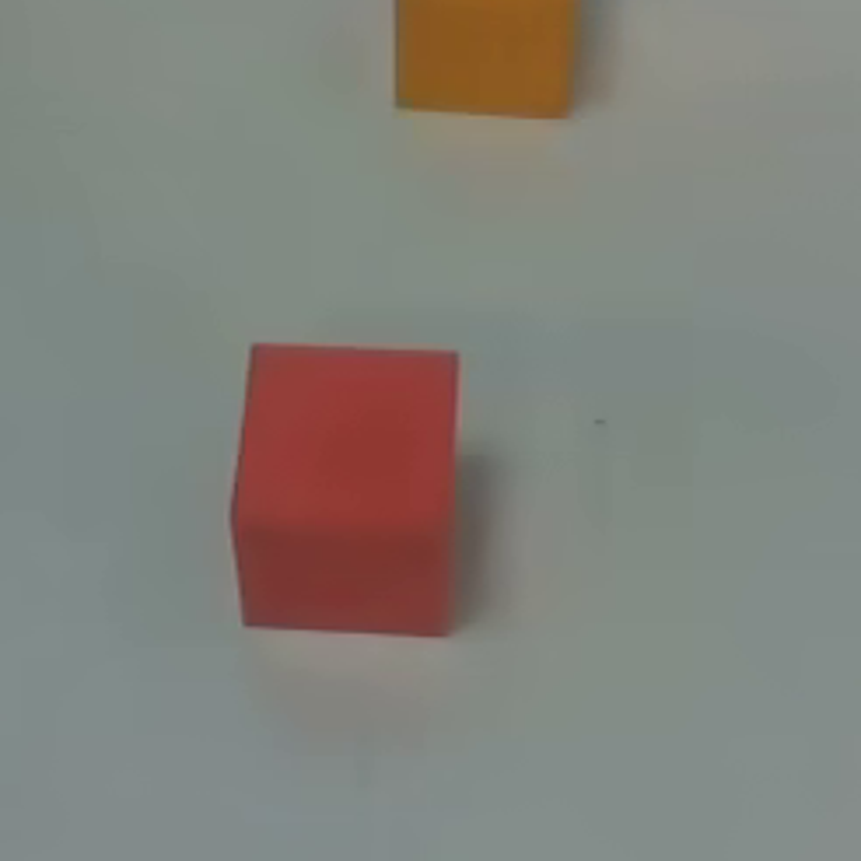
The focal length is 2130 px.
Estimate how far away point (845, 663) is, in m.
0.41
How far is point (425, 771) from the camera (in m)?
0.39
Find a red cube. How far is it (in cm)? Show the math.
Pixel: (341, 509)
Edges: (340, 629), (349, 353)
Size in the image = sqrt((349 - 340)**2 + (629 - 353)**2) = 276 px
Actual size ~ 5.3 cm
Distance from the camera = focal length * actual size / size in the image = 2130 * 5.3 / 276 = 40.9 cm
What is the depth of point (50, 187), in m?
0.49
